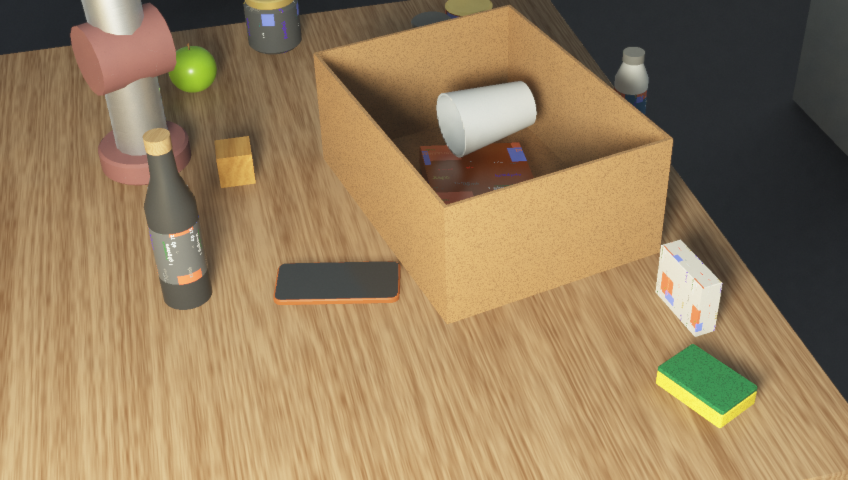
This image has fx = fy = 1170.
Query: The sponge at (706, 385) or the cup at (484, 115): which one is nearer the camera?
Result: sponge
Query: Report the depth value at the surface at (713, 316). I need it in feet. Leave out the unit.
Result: 4.4
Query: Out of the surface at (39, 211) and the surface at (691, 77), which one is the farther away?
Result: surface at (691, 77)
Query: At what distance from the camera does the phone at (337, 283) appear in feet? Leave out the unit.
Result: 4.7
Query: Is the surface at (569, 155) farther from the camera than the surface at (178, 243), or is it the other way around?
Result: surface at (569, 155)
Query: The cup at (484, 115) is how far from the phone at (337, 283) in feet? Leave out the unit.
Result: 1.0
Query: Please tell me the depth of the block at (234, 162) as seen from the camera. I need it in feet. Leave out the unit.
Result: 5.3
